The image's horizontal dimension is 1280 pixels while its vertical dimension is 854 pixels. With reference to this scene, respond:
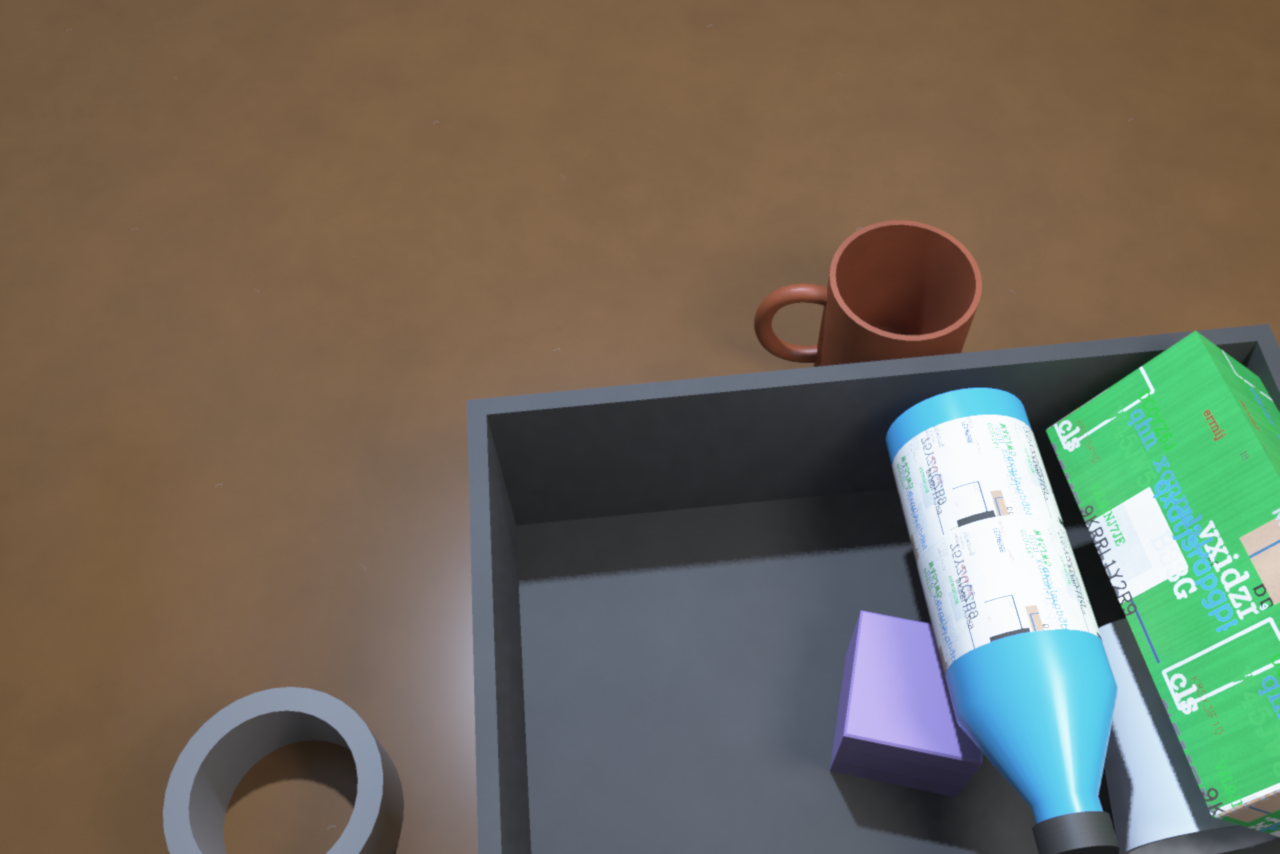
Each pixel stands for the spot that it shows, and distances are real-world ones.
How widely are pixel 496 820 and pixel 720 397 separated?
214mm

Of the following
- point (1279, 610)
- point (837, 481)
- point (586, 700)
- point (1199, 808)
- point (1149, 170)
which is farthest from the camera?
point (1149, 170)

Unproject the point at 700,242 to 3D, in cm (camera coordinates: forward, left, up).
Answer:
(75.9, -3.8, 11.6)

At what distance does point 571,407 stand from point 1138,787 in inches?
11.85

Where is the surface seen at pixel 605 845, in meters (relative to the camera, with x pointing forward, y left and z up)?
(0.572, 0.016, -0.198)

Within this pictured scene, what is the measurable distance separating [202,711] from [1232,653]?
1.573 feet

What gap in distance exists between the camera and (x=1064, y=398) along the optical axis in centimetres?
59.6

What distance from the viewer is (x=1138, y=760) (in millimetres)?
530

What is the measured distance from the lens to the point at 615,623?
0.63 metres

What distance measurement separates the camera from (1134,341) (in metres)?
0.57

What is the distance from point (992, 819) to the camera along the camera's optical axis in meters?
0.57

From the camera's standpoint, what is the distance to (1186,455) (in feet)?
1.70

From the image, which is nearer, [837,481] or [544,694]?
[544,694]

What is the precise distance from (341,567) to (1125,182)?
54.0 centimetres

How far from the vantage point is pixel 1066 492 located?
2.163ft

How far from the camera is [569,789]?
0.58m

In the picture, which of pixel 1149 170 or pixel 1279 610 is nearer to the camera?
pixel 1279 610

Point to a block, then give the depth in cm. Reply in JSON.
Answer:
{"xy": [900, 710], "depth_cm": 53.9}
